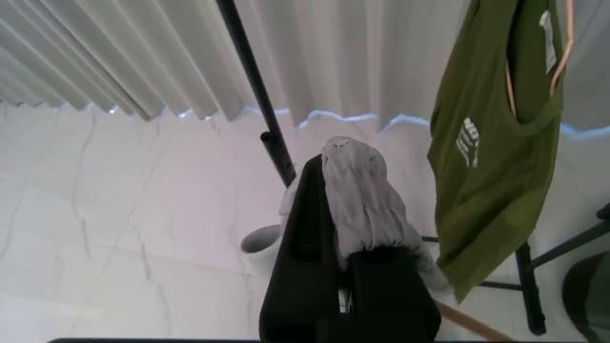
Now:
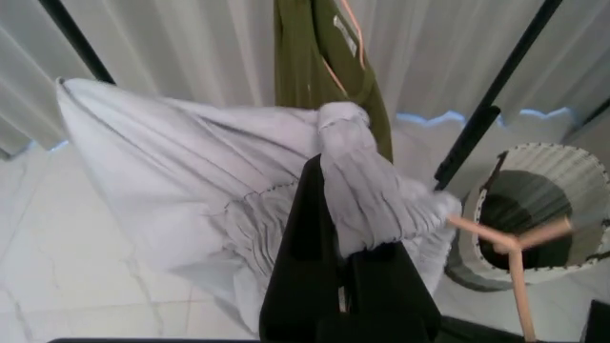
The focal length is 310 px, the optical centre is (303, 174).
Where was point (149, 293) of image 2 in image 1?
[244, 264]
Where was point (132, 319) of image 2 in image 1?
[227, 284]
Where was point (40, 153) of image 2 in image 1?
[170, 118]
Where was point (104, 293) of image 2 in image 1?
[207, 254]
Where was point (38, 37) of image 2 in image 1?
[184, 15]
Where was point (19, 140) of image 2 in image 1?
[157, 104]
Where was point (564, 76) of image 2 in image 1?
out of view
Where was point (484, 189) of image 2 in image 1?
out of view
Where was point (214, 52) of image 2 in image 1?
[340, 36]
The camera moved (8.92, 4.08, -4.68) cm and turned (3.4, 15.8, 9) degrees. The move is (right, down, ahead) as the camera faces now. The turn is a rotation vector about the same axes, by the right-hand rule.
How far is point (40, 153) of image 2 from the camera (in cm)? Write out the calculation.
In image 1: (170, 118)
Lens distortion: small
Without the rotation = (170, 118) rotated by (-3.4, -15.8, -9) degrees = (46, 161)
Parallax in y = 161 − 153 = 8 px, too small to triangulate
Depth ≈ 158.3 cm
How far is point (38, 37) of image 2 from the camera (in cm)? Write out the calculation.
In image 1: (184, 15)
Lens distortion: too large to triangulate
Depth ≈ 109.3 cm
